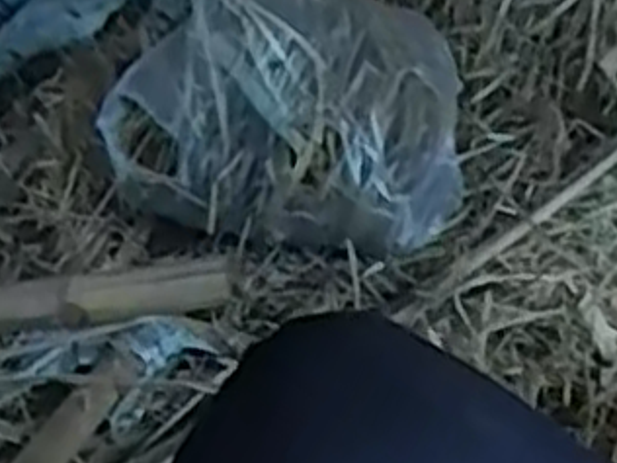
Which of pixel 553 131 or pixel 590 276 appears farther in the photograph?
pixel 553 131

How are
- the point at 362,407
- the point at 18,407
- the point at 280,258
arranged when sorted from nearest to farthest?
the point at 362,407 → the point at 18,407 → the point at 280,258

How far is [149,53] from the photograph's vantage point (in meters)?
1.06

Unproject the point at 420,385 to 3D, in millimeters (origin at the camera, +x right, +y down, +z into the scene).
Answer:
(36, 50, 410)

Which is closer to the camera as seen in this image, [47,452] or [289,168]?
[47,452]

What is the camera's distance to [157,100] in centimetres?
105.7

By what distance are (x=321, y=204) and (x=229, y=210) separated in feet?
0.26

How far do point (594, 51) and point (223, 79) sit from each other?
1.300 ft

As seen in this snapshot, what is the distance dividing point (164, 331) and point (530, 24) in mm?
504

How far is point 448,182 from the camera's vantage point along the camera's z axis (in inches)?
42.53

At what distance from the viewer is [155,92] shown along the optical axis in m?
1.06

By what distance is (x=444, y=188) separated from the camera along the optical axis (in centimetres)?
108.3

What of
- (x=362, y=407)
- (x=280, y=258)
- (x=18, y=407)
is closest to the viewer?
(x=362, y=407)

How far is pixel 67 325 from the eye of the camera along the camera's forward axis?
41.09 inches

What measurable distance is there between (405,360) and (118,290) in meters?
0.67

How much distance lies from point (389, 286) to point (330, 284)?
0.156 ft

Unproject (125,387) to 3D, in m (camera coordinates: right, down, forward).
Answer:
(-0.139, 0.119, 0.958)

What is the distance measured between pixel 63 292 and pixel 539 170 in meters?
0.43

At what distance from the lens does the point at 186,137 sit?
105.9 cm

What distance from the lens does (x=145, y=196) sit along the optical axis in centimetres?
111.3

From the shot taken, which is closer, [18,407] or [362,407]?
[362,407]

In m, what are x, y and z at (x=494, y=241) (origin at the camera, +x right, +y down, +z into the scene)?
(0.155, 0.008, 1.061)

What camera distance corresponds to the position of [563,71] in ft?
4.04
